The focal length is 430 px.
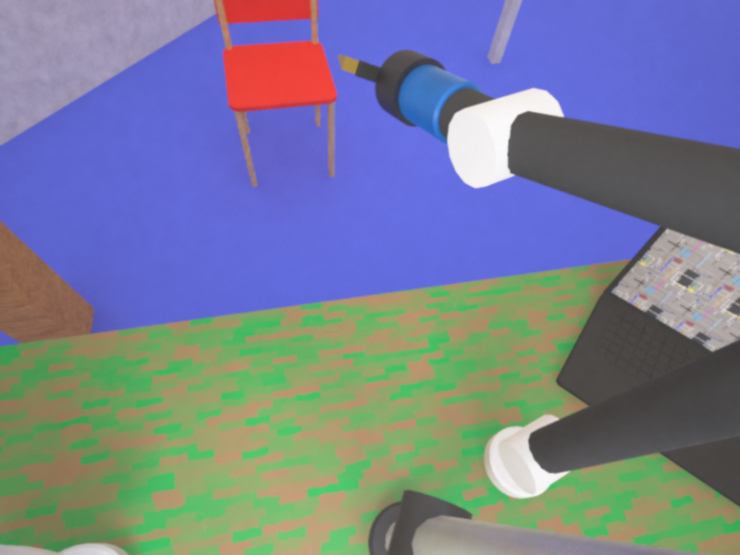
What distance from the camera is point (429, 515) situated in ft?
1.362

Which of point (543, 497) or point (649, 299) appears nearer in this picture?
point (543, 497)

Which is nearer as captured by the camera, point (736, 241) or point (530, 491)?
point (736, 241)

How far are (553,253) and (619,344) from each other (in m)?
1.338

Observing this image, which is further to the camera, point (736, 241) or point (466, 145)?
point (466, 145)

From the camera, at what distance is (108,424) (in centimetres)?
63.8

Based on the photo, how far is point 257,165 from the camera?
2.158 metres

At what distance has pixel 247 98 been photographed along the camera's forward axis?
171.7cm

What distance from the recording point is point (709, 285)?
71.2 centimetres

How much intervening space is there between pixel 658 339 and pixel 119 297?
5.933 ft

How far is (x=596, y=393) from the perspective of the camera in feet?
2.306

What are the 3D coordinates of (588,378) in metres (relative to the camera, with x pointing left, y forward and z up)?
(-0.365, 0.715, -0.169)

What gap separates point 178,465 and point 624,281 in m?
0.801

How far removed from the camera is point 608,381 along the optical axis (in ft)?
2.346

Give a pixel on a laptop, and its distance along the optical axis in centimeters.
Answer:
(661, 334), 76.7 centimeters

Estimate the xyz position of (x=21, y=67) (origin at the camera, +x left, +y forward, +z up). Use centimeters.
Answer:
(164.4, 202.2, 98.9)

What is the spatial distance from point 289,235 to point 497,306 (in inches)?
52.34

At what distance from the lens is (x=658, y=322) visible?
77.6 cm
